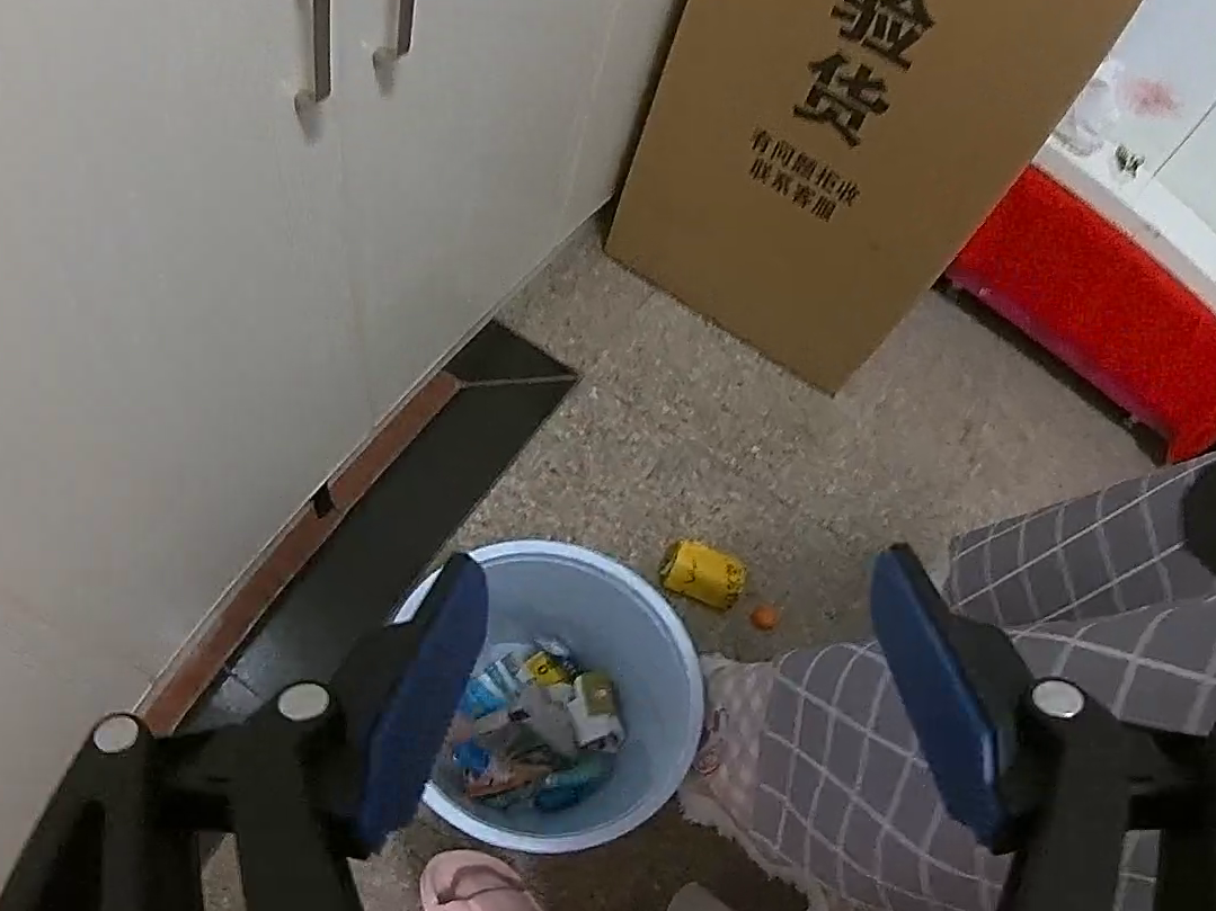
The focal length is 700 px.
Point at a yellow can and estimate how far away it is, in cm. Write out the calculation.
Position in the image: (692, 569)
Endpoints: (663, 557), (743, 590)
Span in the image = √((743 − 663)² + (590 − 557)²) = 87 px
Physical span ≈ 10.3 cm
Depth = focal length × physical span ÷ span in the image = 700 × 10.3 ÷ 87 = 82.9 cm
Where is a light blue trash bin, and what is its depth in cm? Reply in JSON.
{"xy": [548, 589], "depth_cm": 59.2}
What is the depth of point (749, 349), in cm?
107.7
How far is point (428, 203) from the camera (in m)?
0.579
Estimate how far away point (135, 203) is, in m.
0.276
